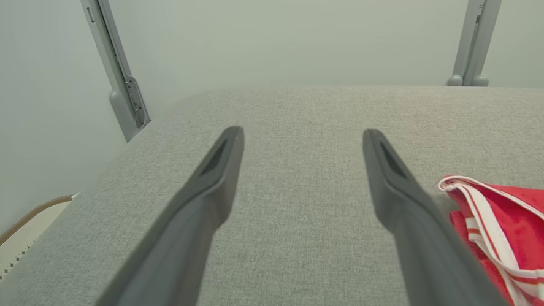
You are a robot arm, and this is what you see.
Between pixel (433,118) and pixel (326,294), the object deeper in the scene is pixel (433,118).
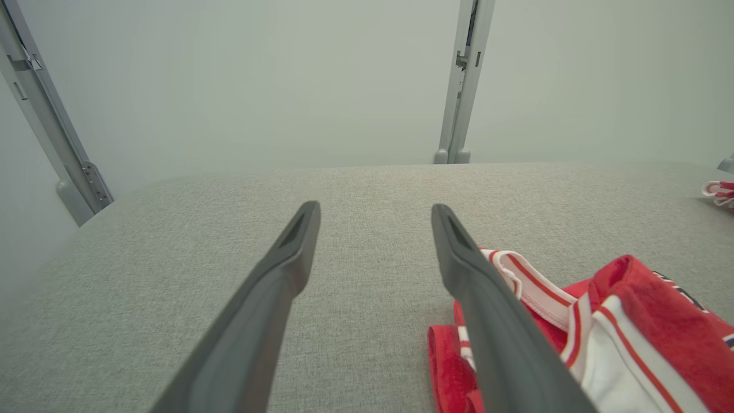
Between pixel (483,353) and the garment @ (602,326), the object deeper in the scene is the garment @ (602,326).
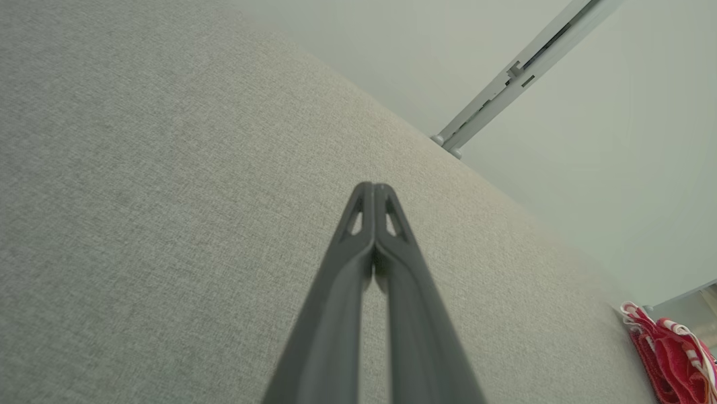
Between the garment @ (679,369) and pixel (153,235), the object deeper in the scene is the garment @ (679,369).
